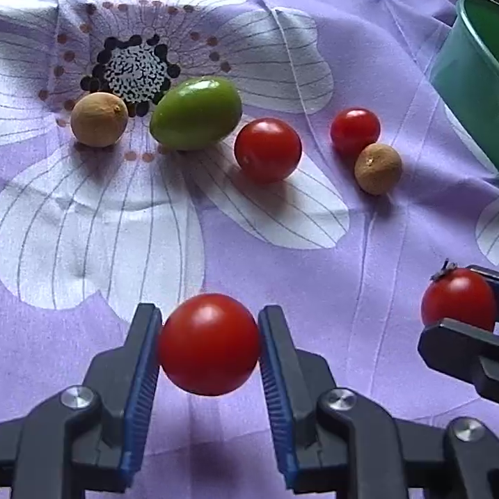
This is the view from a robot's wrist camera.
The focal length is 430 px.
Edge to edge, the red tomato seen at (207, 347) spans 2.6 centimeters.
